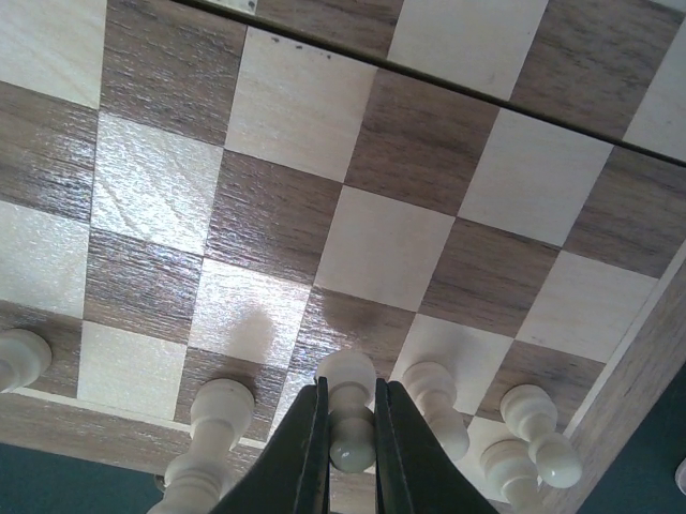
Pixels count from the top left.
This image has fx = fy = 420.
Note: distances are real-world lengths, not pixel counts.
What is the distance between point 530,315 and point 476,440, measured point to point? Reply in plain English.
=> ~4.8 cm
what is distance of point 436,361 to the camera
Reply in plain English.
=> 12.5 cm from the camera.
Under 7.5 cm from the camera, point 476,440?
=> No.
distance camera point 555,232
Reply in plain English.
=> It's 11.0 cm away.
